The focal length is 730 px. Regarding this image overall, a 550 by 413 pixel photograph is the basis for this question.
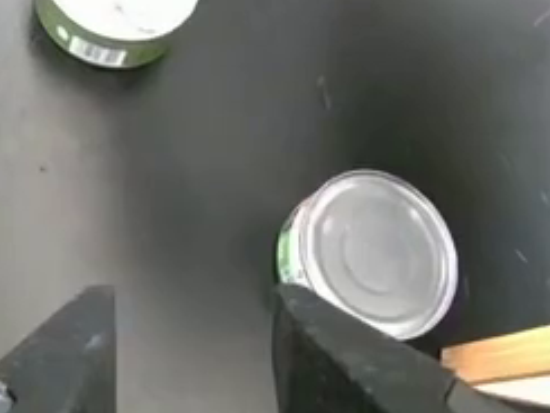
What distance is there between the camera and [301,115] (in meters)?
0.42

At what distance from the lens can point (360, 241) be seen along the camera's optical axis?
1.216 feet

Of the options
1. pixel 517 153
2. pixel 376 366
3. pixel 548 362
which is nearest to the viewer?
pixel 376 366

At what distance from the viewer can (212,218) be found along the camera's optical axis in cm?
37.9

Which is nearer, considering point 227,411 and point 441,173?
point 227,411

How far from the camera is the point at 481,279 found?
434 mm

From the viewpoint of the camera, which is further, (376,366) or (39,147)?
(39,147)

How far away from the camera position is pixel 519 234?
17.97 inches

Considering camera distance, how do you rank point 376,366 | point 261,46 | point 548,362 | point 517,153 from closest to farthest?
point 376,366
point 548,362
point 261,46
point 517,153

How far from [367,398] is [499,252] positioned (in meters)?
0.38

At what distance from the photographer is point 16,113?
0.35 metres

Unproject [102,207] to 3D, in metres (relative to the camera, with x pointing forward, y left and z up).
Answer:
(0.356, 0.087, -0.001)

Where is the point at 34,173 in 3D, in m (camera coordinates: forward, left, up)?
(0.347, 0.119, 0.016)

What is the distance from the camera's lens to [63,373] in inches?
2.86

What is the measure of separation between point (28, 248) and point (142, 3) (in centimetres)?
13.7

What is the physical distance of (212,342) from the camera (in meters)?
0.36

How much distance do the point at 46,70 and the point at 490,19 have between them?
0.30 m

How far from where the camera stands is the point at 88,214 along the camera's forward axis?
1.155ft

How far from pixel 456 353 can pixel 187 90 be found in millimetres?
196

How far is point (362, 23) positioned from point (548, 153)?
0.460 feet

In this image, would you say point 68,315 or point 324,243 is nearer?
point 68,315

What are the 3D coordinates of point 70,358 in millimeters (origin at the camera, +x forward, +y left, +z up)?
(76, 22, -16)

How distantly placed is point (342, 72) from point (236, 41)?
0.07m
